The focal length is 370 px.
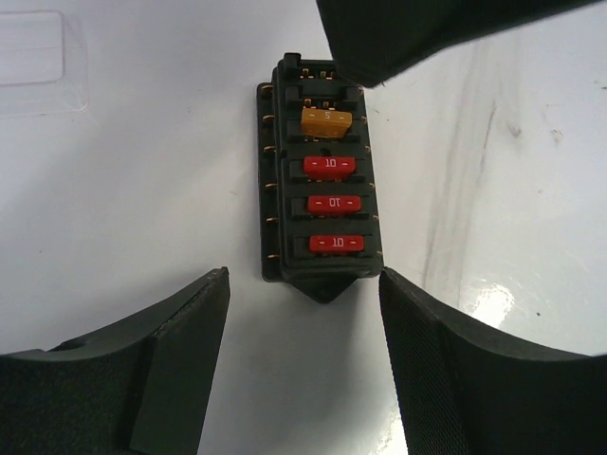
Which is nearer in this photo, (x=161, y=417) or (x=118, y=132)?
(x=161, y=417)

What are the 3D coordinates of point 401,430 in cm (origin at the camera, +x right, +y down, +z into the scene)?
(4.1, 8.5, 15.5)

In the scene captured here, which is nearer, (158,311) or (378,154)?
(158,311)

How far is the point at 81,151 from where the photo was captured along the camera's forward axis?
16.9 cm

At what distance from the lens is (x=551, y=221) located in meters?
0.186

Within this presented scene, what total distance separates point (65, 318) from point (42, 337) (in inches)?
0.43

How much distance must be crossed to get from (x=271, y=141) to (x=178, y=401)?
0.377ft

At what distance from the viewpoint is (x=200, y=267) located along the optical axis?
0.535ft

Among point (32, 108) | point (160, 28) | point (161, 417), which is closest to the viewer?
point (161, 417)

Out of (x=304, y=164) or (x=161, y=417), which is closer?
(x=161, y=417)

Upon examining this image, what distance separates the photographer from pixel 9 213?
0.522 feet

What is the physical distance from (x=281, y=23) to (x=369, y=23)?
132mm

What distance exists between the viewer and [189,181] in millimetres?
171

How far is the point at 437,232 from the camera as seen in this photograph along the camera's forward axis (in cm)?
17.8

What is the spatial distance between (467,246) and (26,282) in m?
0.197

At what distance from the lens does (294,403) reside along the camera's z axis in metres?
0.153

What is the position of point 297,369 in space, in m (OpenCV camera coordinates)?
(-0.003, 0.059, 0.157)

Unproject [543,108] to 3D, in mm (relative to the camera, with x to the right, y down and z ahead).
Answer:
(132, -66, 201)

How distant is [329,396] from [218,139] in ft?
0.415

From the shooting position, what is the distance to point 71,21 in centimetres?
18.4

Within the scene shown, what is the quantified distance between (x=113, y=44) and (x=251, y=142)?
3.41 inches

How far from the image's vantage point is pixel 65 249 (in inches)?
6.24

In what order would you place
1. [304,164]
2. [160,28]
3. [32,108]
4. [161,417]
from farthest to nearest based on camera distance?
1. [160,28]
2. [32,108]
3. [304,164]
4. [161,417]
